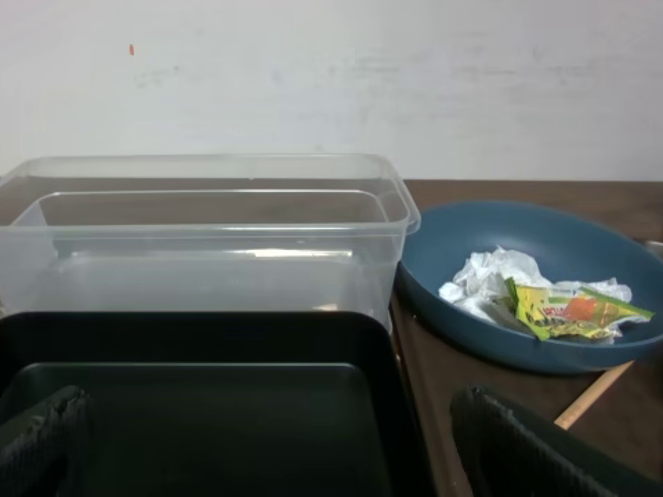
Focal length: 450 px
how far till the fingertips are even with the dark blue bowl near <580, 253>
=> Roughly 283 mm.
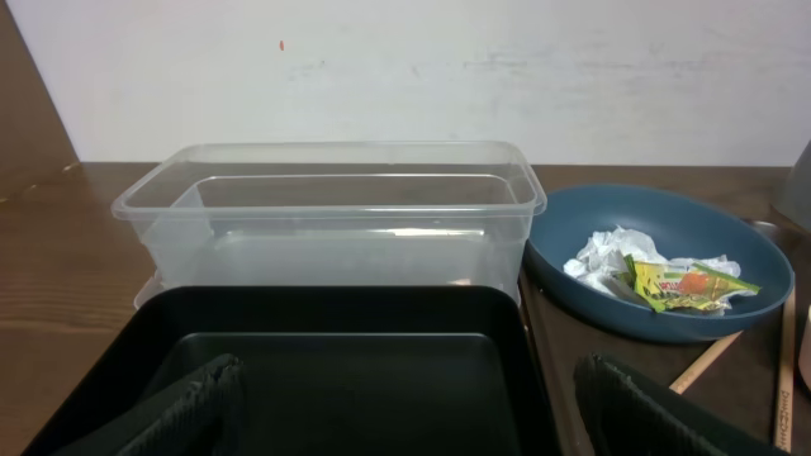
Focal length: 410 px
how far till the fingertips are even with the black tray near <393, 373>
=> Roughly 145 mm.
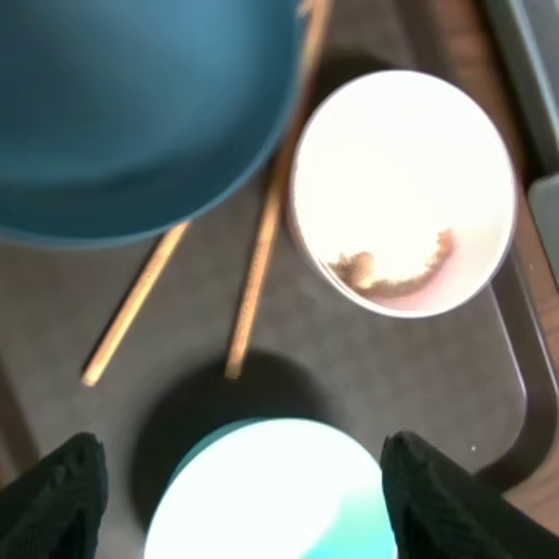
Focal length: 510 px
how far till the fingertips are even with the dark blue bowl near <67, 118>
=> Roughly 187 mm.
